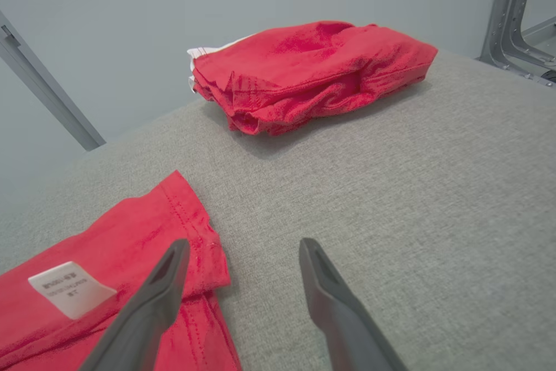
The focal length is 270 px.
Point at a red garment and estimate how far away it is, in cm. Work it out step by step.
Location: (302, 72)
Opposite edges: (215, 101), (410, 37)
Apparent size = sqrt((410 - 215)**2 + (101 - 37)**2) = 205 px
Real size ~ 14.7 cm
Distance = focal length * real size / apparent size = 270 * 14.7 / 205 = 19.4 cm
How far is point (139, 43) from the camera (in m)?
0.512
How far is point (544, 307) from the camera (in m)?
0.102
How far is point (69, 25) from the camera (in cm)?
46.8
